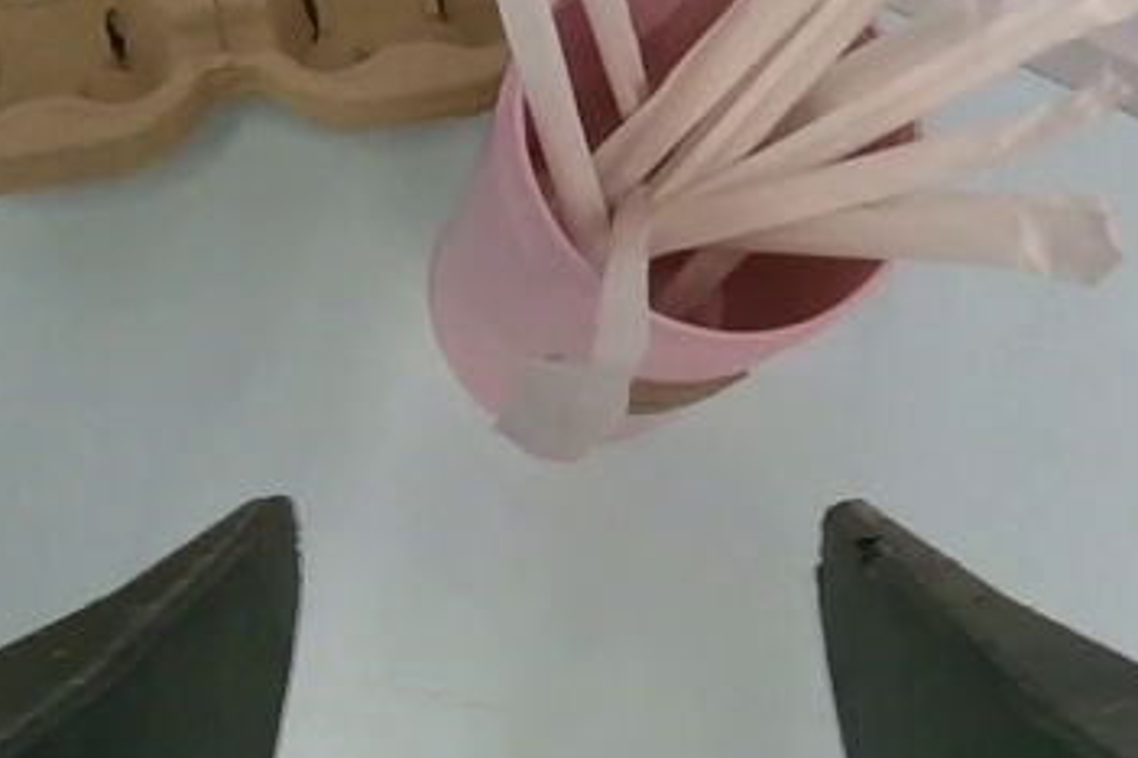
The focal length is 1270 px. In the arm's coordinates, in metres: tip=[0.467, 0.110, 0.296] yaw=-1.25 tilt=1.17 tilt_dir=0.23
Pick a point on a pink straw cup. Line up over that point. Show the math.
Pink straw cup: pixel (552, 296)
Where the gripper would land: (390, 658)
Offset right in the image ≈ 0.029 m
Offset up in the image ≈ 0.082 m
Image right, in the arm's axes = (cos(yaw), sin(yaw)) = (cos(-1.25), sin(-1.25)) = (0.315, -0.949)
Image up, in the arm's axes = (-sin(yaw), cos(yaw)) = (0.949, 0.315)
Move = offset right * image right + offset up * image up = 0.029 * (0.315, -0.949) + 0.082 * (0.949, 0.315) = (0.087, -0.002) m
Target = tip + move = (0.467, 0.110) + (0.087, -0.002) = (0.554, 0.108) m
Distance to move = sqrt(0.087^2 + (-0.002)^2) = 0.087 m
Lined up before the move (within 0.02 m)? 0.087 >= 0.02, so no
